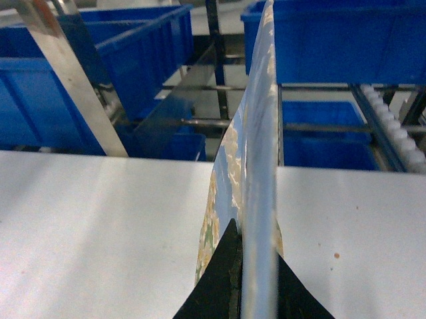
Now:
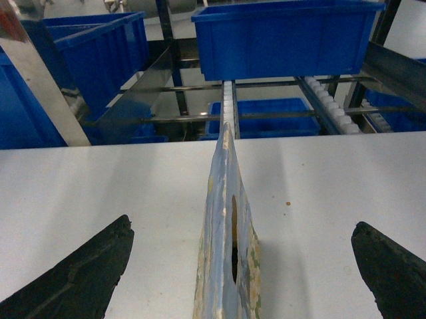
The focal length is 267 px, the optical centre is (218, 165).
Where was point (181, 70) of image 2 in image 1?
[224, 67]
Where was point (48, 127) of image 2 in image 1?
[89, 131]
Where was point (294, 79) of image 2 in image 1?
[347, 85]
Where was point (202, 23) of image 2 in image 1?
[251, 23]
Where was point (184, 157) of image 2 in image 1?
hidden
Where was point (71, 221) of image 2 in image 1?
[103, 242]
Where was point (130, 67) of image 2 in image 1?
[173, 63]
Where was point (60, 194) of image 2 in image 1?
[94, 209]
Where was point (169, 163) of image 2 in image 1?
[206, 187]
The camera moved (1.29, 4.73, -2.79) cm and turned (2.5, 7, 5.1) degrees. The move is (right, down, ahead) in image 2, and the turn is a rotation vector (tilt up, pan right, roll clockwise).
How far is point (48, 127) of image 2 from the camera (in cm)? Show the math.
In image 1: (89, 131)
Lens distortion: small
Without the rotation = (89, 131) rotated by (-2.5, -7, -5.1) degrees = (44, 155)
Disparity in y = 155 - 127 = 28 px
Pixels from centre = 155 - 165 = -10 px
Depth = (focal length * move down - pixels from centre * move ahead) / disparity = (267 * 4.73 - (-10) * (-2.79)) / 28 = (1262.91 - 27.9) / 28 = 1235.01 / 28 = 44.1 cm
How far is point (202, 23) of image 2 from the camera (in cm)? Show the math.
In image 1: (251, 23)
Lens distortion: small
Without the rotation = (251, 23) rotated by (-2.5, -7, -5.1) degrees = (206, 37)
Disparity in y = 37 - 23 = 14 px
Pixels from centre = 37 - 165 = -128 px
Depth = (focal length * move down - pixels from centre * move ahead) / disparity = (267 * 4.73 - (-128) * (-2.79)) / 14 = (1262.91 - 357.12) / 14 = 905.79 / 14 = 64.7 cm
